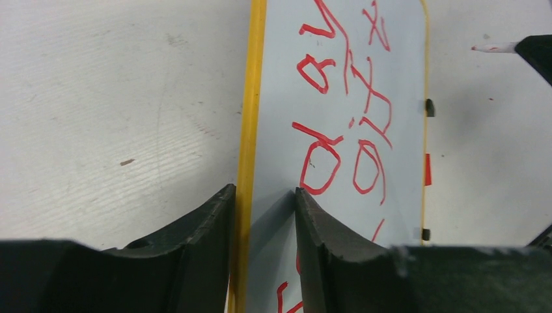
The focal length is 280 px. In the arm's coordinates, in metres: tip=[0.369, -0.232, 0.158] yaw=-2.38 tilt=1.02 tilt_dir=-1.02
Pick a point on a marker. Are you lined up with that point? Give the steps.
Marker: pixel (506, 47)
Spot straight below the gripper: (264, 192)
Gap right in the picture ≈ 0.228 m
Gap up in the picture ≈ 0.126 m
Picture right, in the arm's axes = (cos(yaw), sin(yaw)) = (cos(-2.38), sin(-2.38)) = (-0.724, -0.690)
Picture up, in the arm's axes = (-sin(yaw), cos(yaw)) = (0.690, -0.724)
Move = gap right × picture right + gap up × picture up = 0.228 × (-0.724, -0.690) + 0.126 × (0.690, -0.724) = (-0.078, -0.249) m
Goal = tip + move = (0.369, -0.232) + (-0.078, -0.249) = (0.291, -0.481) m
Length of the move = √((-0.078)² + (-0.249)²) = 0.261 m
Lined up (within 0.02 m)? 0.261 ≥ 0.02, so no
